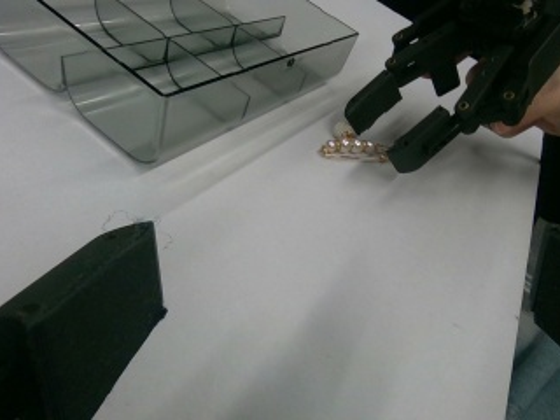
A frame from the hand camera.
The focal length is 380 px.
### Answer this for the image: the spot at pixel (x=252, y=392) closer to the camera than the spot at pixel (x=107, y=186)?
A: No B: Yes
B

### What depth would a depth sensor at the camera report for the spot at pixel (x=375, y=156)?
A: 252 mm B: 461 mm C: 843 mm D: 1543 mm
A

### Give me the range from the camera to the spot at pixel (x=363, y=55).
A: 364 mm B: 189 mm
A

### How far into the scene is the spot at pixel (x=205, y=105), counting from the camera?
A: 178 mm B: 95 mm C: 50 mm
A

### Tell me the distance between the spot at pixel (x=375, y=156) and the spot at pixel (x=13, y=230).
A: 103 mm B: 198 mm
B

